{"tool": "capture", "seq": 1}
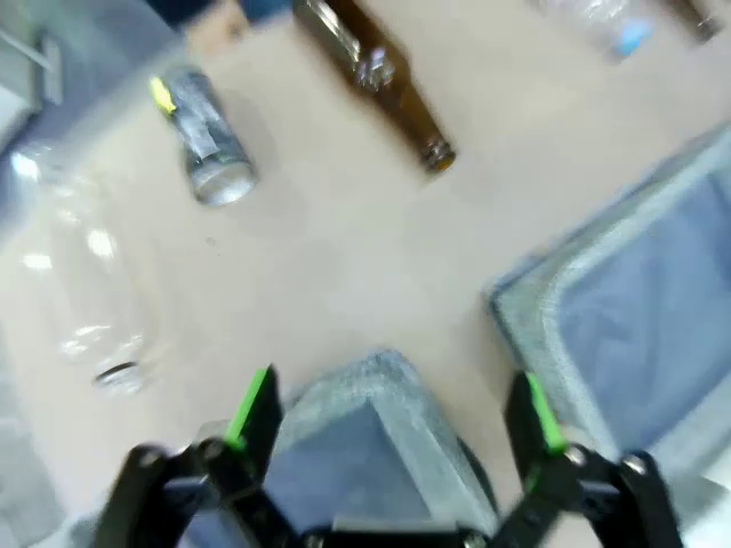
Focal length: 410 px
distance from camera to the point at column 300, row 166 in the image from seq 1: 320 mm
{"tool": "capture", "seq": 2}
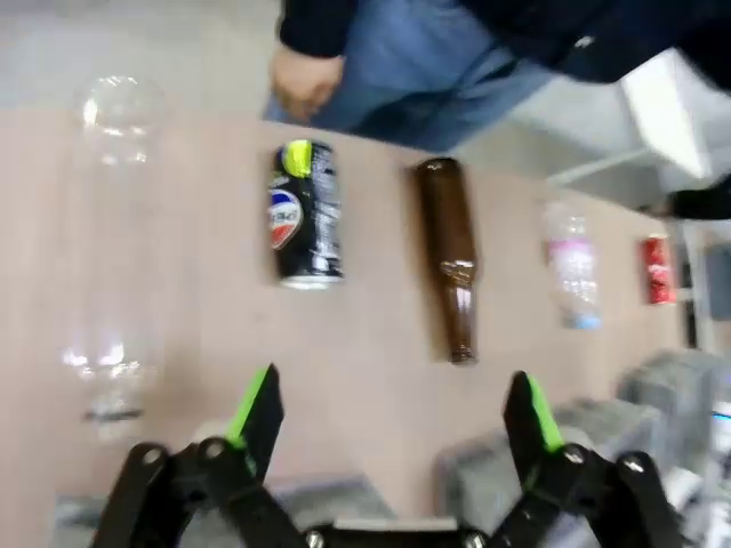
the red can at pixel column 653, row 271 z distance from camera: 617 mm
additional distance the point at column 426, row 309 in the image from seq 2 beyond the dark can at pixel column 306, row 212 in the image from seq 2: 92 mm
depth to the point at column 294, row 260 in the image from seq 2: 304 mm
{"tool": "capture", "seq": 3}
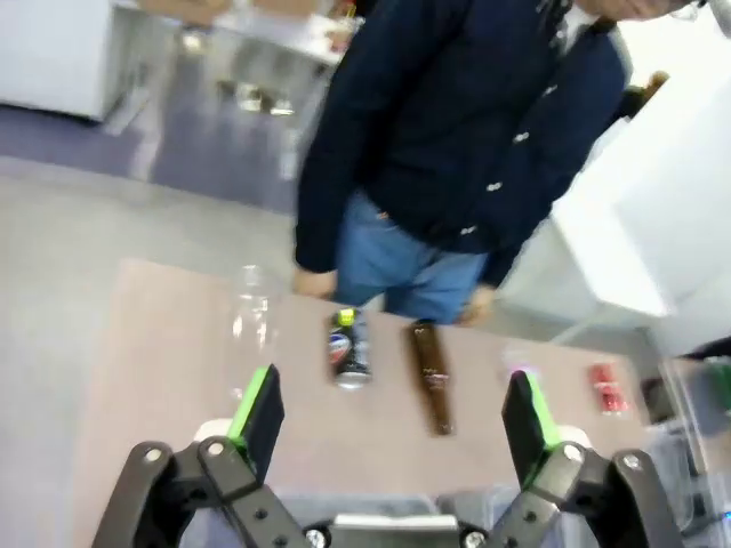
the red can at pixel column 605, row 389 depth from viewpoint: 828 mm
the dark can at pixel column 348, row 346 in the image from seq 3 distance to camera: 593 mm
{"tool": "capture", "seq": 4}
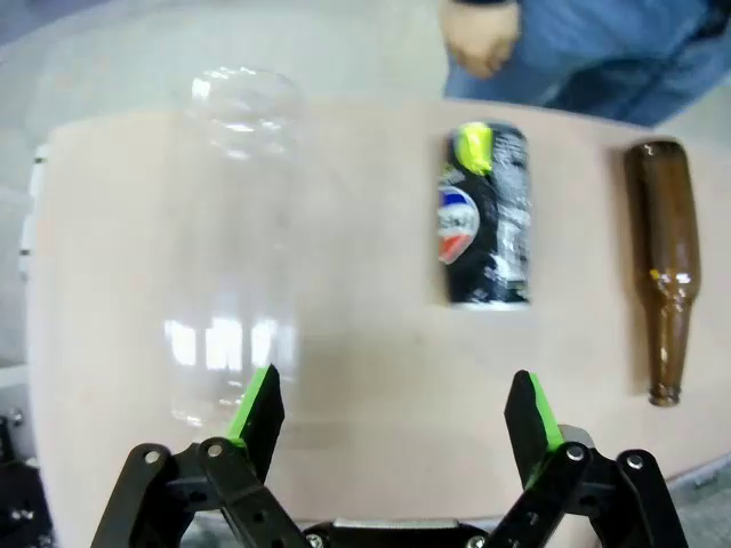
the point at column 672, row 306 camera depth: 231 mm
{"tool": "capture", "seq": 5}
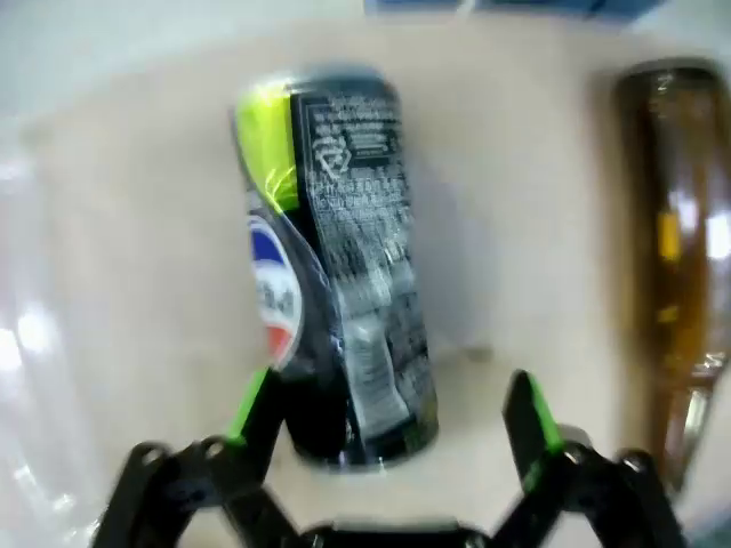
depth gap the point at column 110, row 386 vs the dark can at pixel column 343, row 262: 54 mm
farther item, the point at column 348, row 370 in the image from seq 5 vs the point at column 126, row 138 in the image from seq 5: The point at column 126, row 138 in the image from seq 5
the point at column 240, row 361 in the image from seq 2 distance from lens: 311 mm
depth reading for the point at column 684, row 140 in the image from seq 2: 1018 mm
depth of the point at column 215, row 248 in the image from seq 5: 150 mm
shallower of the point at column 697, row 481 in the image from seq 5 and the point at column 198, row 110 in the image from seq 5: The point at column 198, row 110 in the image from seq 5
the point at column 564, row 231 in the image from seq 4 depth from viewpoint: 273 mm
